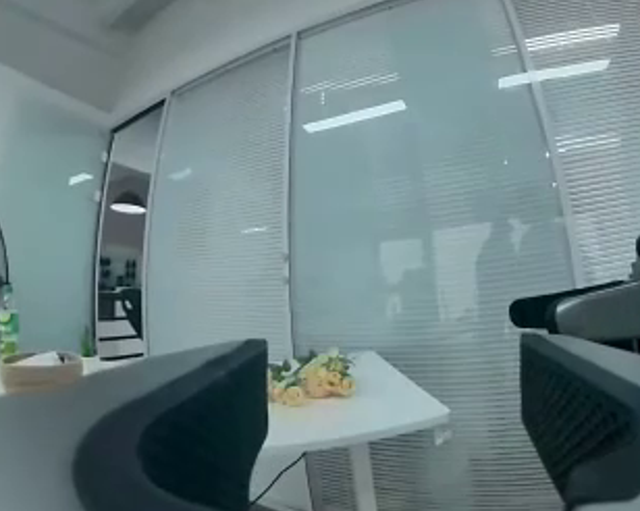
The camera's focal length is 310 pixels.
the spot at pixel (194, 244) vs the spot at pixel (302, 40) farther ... spot at pixel (194, 244)
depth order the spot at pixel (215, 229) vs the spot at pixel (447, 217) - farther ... spot at pixel (215, 229)
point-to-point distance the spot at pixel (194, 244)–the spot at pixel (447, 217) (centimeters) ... 136
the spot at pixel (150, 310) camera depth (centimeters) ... 197
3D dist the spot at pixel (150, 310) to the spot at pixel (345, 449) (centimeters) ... 141
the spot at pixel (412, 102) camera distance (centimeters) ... 113
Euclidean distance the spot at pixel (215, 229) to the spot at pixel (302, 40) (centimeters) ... 112
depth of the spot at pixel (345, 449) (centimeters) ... 123
